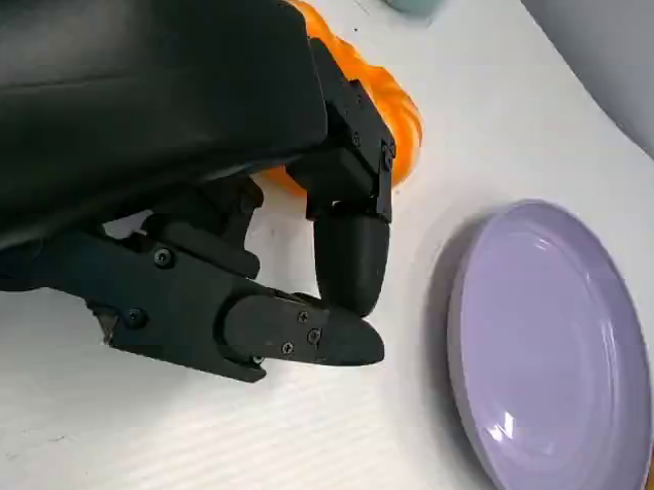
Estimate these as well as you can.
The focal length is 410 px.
Operator: Give a pixel on a purple plate, and its distance along the optical axis in centimeters. Not visible? Then just say "none".
Robot: (x=543, y=338), 25.6 centimetres
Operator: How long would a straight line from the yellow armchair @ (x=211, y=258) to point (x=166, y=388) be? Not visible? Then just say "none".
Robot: none
Operator: What's the depth of point (x=446, y=224) in this frame?
Robot: Approx. 23.9 centimetres.
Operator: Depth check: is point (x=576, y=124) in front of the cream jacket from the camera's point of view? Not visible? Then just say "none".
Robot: none
